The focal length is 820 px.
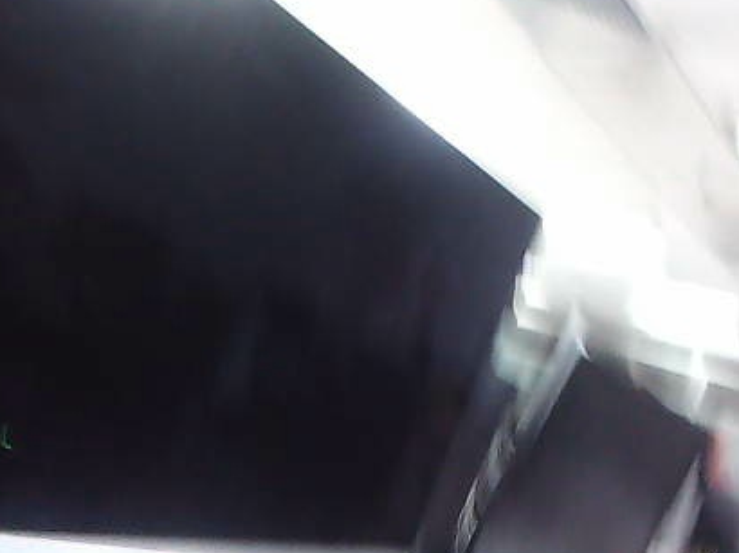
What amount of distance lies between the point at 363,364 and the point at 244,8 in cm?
31.0

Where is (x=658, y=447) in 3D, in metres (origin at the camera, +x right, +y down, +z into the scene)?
(0.461, 0.274, 1.310)

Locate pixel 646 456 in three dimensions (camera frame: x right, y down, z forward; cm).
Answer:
(43.3, 28.2, 128.4)

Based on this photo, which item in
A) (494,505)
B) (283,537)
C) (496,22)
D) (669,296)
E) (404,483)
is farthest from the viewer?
(669,296)

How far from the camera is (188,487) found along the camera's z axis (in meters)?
0.603

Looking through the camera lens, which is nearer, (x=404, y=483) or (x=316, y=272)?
(x=316, y=272)

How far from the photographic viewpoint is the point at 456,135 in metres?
0.747

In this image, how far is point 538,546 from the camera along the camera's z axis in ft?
3.639

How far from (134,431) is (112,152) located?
0.191 meters

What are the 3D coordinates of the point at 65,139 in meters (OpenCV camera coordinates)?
(-0.184, -0.083, 0.496)

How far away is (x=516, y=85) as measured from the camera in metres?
2.496

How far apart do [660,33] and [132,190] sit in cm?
195.3

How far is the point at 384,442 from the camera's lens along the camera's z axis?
75.4cm

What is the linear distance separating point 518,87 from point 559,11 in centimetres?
34.6

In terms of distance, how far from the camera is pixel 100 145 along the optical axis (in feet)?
1.676

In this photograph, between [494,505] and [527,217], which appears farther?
[494,505]

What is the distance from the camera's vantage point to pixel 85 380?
529 mm

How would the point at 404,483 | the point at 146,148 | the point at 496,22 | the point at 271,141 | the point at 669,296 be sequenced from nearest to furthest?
the point at 146,148, the point at 271,141, the point at 404,483, the point at 496,22, the point at 669,296

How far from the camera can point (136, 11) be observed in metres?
0.514

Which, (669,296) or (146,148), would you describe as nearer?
(146,148)

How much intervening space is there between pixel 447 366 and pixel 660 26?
167.1 centimetres

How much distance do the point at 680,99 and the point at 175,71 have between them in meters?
2.184

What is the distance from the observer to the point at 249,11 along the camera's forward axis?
56.9 cm
